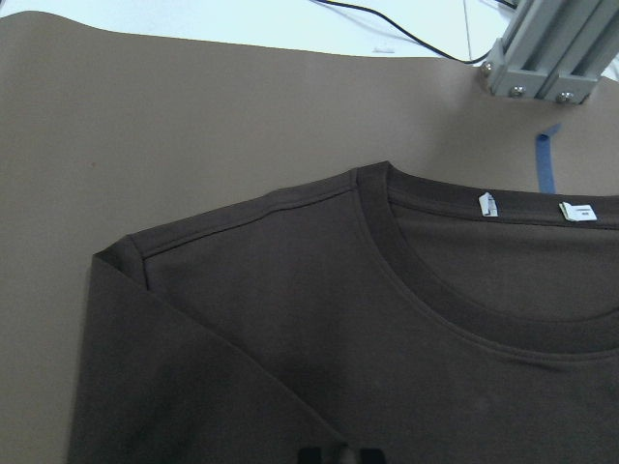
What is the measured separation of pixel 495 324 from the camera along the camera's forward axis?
236 millimetres

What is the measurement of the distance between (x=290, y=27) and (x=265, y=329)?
0.382m

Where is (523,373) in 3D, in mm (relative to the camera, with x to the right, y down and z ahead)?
(107, 70, 225)

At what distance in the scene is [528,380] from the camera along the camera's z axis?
22.3 centimetres

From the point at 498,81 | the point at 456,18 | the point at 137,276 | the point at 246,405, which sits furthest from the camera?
the point at 456,18

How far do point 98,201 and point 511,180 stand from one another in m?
0.248

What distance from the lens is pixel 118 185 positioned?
26.5cm

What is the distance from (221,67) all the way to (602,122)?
26.3 centimetres

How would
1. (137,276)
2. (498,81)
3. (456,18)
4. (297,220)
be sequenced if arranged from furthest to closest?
(456,18) > (498,81) > (297,220) > (137,276)

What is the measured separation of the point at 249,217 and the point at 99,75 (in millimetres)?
153

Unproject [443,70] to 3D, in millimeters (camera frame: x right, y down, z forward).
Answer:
(95, -117, 319)

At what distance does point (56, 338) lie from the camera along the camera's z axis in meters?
0.222

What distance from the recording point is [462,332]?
233mm

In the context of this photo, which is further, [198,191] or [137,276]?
[198,191]

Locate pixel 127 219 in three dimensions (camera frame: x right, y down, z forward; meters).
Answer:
(-0.104, -0.008, 0.255)

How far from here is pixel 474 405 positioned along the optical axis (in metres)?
0.217

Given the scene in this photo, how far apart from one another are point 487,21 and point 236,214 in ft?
1.390

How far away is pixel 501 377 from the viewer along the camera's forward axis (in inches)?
8.80

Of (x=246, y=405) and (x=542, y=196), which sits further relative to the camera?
(x=542, y=196)

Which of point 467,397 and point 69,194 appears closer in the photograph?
point 467,397

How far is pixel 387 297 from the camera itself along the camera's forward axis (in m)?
0.240

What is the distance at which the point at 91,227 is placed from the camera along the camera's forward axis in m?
0.251

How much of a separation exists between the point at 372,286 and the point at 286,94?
146 mm
